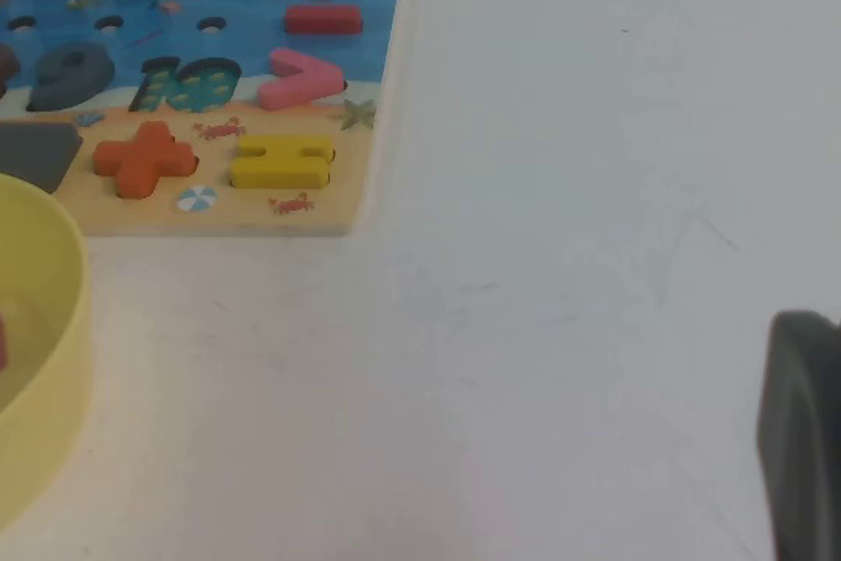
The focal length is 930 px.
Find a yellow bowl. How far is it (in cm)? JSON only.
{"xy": [37, 330], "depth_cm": 27.9}
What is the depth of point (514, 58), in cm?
39.5
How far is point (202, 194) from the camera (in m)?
0.328
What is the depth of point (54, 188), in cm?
33.0
